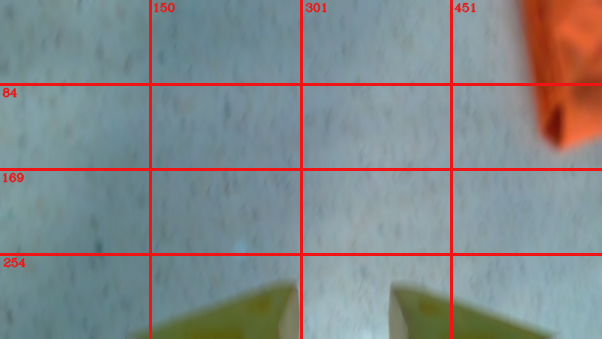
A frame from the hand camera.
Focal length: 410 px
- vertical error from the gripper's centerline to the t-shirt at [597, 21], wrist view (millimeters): 29 up
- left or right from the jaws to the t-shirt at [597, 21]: right
